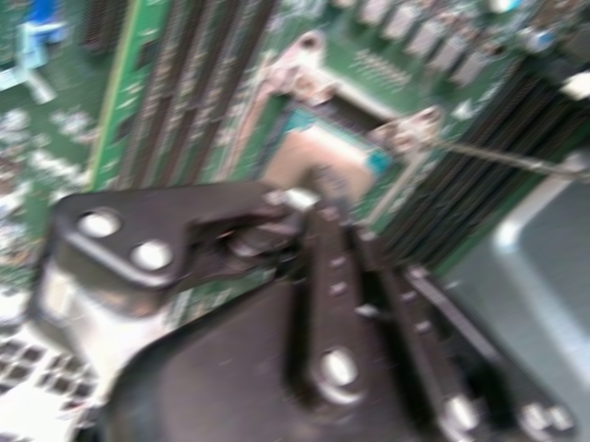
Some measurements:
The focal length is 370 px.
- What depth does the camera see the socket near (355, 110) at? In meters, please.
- 0.144 m
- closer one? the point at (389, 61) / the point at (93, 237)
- the point at (93, 237)
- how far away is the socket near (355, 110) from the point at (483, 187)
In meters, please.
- 0.069 m
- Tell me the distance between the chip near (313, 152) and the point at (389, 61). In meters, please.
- 0.044 m
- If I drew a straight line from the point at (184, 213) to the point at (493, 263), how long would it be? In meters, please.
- 0.148 m
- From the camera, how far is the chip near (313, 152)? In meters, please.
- 0.147 m
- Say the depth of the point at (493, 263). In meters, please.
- 0.170 m
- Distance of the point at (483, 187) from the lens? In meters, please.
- 0.161 m
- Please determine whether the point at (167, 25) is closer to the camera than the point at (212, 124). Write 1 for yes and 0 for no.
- 1
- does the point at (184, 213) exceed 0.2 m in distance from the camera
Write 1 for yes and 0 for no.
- 0
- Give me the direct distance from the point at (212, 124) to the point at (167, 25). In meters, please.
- 0.038 m
